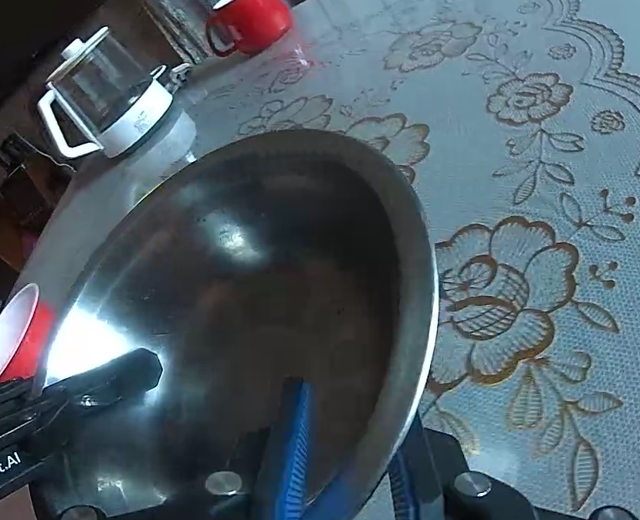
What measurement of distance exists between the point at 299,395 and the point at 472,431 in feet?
0.305

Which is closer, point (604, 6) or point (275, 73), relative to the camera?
point (604, 6)

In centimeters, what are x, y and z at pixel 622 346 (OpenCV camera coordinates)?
(11.7, 3.4, 15.5)

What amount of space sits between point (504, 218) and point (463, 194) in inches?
1.28

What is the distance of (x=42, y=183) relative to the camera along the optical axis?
231.0 centimetres

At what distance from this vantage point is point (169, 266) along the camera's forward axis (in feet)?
0.701

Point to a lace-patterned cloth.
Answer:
[627, 268]

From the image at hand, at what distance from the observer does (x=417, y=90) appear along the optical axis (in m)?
0.341

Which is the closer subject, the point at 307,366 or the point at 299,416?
the point at 299,416

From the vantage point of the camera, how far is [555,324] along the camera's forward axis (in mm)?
178

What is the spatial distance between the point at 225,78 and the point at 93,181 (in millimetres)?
267

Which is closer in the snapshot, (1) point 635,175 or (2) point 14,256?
(1) point 635,175

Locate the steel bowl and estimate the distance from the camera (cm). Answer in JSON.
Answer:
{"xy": [264, 299], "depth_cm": 19.8}

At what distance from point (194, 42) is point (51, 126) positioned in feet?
4.672

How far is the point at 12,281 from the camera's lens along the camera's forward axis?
107.84 inches

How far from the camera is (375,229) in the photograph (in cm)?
14.6

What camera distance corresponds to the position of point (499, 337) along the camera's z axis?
7.45 inches

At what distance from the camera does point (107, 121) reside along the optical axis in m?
0.619

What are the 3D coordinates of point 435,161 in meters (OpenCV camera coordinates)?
(0.070, -0.060, 0.280)
